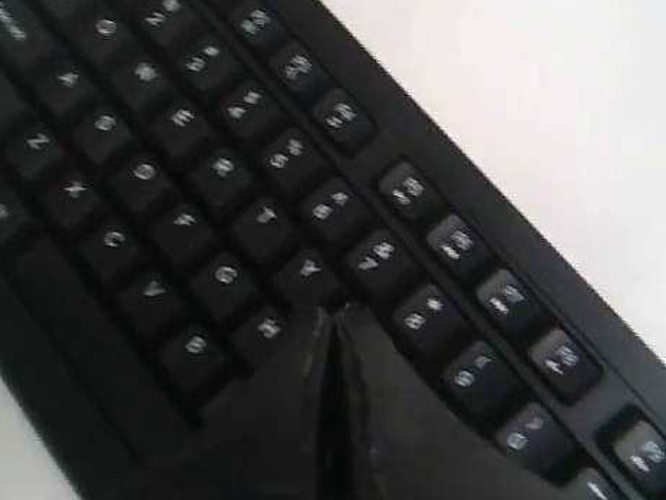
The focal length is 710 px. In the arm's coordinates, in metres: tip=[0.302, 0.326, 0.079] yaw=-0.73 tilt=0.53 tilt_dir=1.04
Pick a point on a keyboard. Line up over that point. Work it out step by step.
Keyboard: at (145, 160)
Going straight down, the gripper lands at: (357, 358)
Gap right in the image ≈ -0.061 m
Gap up in the image ≈ 0.057 m
Image right, in the arm's axes = (cos(yaw), sin(yaw)) = (cos(-0.73), sin(-0.73)) = (0.745, -0.667)
Image up, in the arm's axes = (-sin(yaw), cos(yaw)) = (0.667, 0.745)
Move = gap right * image right + gap up * image up = -0.061 * (0.745, -0.667) + 0.057 * (0.667, 0.745) = (-0.007, 0.083) m
Target = tip + move = (0.302, 0.326) + (-0.007, 0.083) = (0.295, 0.409) m
Distance to move = sqrt((-0.007)^2 + 0.083^2) = 0.083 m
Already lined up (within 0.02 m)? 0.083 >= 0.02, so no
